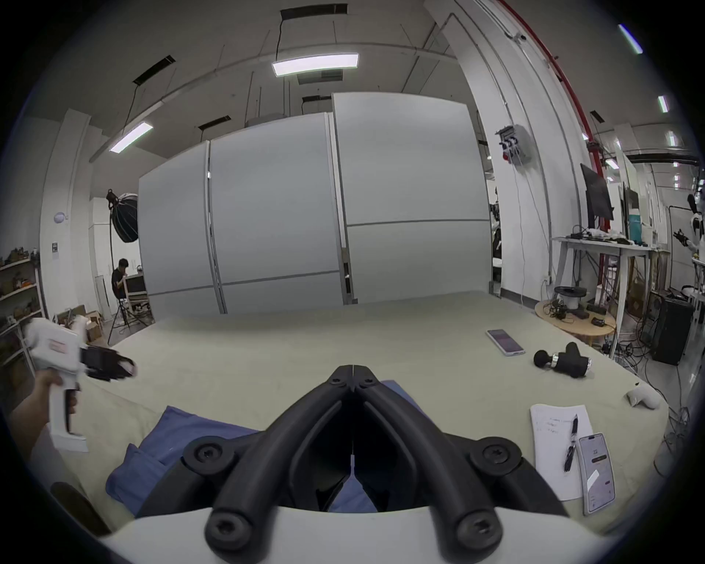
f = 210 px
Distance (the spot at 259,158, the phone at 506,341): 1.8 metres
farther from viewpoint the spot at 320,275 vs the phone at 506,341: The spot at 320,275
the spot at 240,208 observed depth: 1.3 metres
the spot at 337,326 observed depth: 0.8 metres
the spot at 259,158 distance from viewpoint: 1.3 metres
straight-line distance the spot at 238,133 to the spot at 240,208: 0.7 metres
